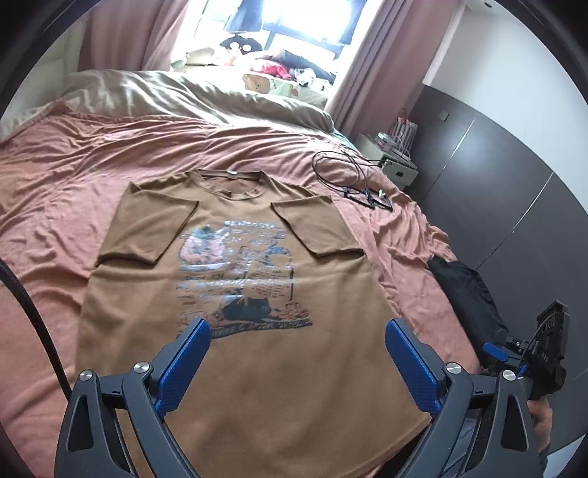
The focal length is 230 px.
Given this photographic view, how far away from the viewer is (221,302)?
307 millimetres

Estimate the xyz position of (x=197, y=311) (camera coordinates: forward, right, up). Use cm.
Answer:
(28.4, -13.3, -7.7)

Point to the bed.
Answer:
(74, 191)

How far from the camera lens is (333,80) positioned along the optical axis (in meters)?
1.452

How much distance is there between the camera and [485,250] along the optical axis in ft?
3.702

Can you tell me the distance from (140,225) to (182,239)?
0.094 metres

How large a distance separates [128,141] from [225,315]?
606 millimetres

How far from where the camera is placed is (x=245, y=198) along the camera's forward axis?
19.65 inches

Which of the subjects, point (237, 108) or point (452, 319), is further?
point (237, 108)

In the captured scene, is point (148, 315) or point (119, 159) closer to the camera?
point (148, 315)

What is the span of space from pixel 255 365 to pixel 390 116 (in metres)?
1.943

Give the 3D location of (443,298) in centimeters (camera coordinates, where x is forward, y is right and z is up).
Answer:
(49.2, 38.7, -11.3)

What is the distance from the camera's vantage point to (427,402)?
0.195 ft

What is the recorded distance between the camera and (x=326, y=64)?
4.574 feet

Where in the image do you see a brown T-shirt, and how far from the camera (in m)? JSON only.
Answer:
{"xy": [257, 368], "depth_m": 0.261}

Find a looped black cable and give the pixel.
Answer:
(336, 171)

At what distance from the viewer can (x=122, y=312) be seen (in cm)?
23.4

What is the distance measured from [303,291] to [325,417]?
0.202 metres

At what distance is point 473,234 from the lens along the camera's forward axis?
47.56 inches

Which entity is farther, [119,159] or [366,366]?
[119,159]
